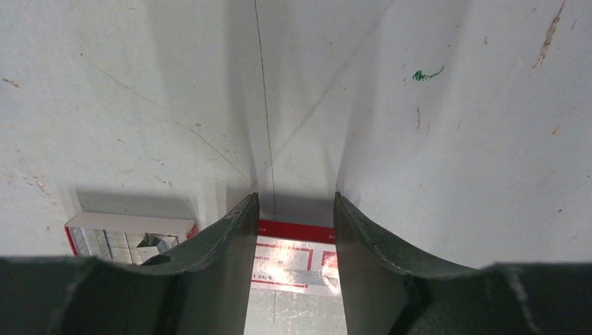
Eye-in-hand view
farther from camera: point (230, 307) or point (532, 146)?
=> point (532, 146)
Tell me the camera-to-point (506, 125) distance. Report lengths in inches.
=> 5.1 inches
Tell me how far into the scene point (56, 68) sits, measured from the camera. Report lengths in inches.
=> 5.3 inches
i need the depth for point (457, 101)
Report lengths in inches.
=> 5.0 inches
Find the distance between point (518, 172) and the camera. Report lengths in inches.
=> 5.5 inches
